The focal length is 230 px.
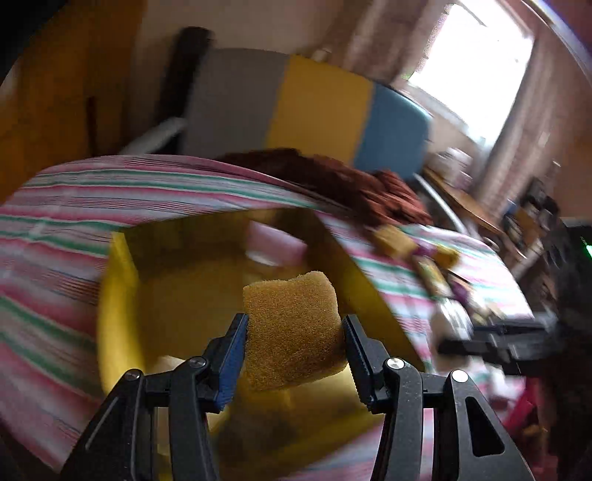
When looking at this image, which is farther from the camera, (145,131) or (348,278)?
(145,131)

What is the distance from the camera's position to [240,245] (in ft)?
1.020

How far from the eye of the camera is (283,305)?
4.89 inches

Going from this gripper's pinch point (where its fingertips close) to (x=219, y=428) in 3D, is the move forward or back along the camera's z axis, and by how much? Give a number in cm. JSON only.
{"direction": "forward", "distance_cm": 2.1}

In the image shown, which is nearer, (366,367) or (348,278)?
(366,367)

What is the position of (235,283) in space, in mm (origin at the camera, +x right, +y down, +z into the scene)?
(-72, 29, 267)

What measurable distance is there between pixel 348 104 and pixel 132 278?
38.58 inches

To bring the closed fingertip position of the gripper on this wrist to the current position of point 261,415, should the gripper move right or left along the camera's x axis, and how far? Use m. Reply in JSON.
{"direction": "left", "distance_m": 0.031}

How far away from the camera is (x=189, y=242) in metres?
0.280

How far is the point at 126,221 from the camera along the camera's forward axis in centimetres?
28.5

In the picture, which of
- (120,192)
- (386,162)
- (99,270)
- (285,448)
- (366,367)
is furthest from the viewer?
(386,162)

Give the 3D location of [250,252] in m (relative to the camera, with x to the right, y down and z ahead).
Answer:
(-0.055, -0.009, 0.280)

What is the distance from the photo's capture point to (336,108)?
0.791 metres

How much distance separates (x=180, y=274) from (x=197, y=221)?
0.071 meters

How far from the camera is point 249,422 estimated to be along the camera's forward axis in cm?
16.4

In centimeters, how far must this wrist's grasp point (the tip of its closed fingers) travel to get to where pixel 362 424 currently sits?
12.9

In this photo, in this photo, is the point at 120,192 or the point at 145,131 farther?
the point at 145,131

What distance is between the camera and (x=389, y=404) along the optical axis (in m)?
0.062

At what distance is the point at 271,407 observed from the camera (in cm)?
18.0

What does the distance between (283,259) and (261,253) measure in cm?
3.0

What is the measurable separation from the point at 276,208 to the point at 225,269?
10.9cm

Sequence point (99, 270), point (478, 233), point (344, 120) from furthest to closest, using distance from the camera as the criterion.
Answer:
point (478, 233)
point (344, 120)
point (99, 270)

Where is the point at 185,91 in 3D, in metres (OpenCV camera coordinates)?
(-0.485, -0.751, 0.719)

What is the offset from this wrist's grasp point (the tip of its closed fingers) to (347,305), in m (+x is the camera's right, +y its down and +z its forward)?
(0.069, 0.025, 0.154)

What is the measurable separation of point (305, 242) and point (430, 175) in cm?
118.2

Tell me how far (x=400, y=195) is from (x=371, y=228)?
367mm

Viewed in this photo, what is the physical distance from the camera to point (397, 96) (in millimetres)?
776
